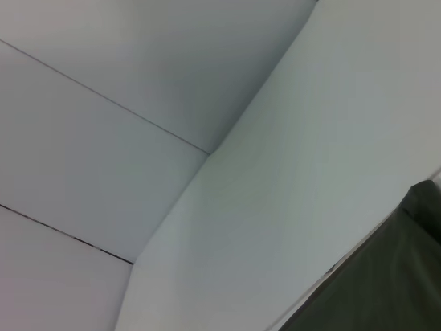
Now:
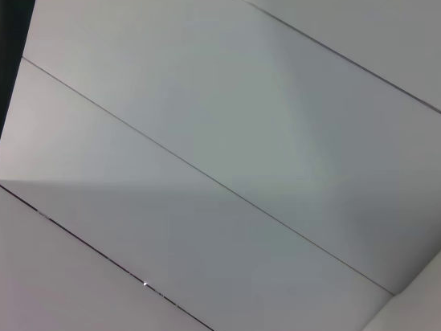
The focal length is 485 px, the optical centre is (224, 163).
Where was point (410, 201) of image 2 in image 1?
[219, 55]
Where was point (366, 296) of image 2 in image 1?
[184, 159]
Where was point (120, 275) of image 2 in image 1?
out of view
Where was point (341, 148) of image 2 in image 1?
out of view
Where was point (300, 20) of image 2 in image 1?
out of view
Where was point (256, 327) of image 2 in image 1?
[74, 206]
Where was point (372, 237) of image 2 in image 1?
[185, 97]
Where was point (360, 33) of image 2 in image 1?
out of view
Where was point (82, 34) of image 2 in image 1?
out of view
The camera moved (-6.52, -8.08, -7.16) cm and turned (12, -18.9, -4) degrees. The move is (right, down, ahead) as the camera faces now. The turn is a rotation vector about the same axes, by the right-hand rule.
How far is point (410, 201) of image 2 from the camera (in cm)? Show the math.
Match in image 1: (219, 55)
Lens distortion: small
With the camera's turn undone = (219, 55) rotated by (-12, 18.9, 4) degrees = (387, 162)
Parallax in y = 162 - 201 = -39 px
Pixels from centre = 162 - 163 = -1 px
Depth = (focal length * move down - pixels from centre * move ahead) / parallax = (485 * (-8.08) - (-1) * (-7.16)) / (-39) = (-3918.8 - 7.16) / (-39) = -3925.96 / (-39) = 100.7 cm
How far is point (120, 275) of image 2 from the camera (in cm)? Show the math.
Match in image 1: out of view, so can't triangulate
Depth by eye ≈ 130.0 cm
